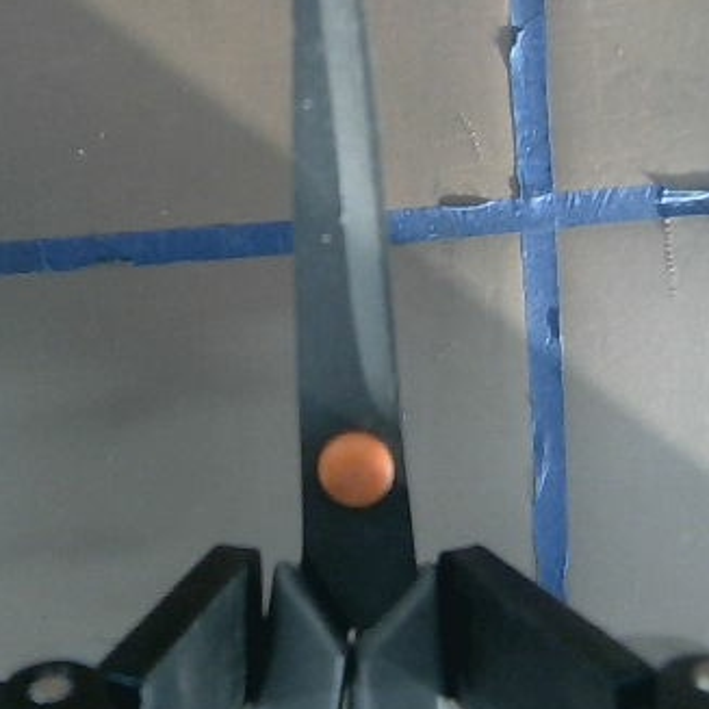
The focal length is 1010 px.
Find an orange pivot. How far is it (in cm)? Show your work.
Pixel: (354, 462)
Edge pixels: (317, 470), (395, 470)
Size in the image = 395 - 317 = 78 px
True size: about 1.1 cm
Depth = focal length * true size / size in the image = 1010 * 1.1 / 78 = 14.2 cm
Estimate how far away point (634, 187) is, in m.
0.29
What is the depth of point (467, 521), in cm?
31.6
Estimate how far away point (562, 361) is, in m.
0.30
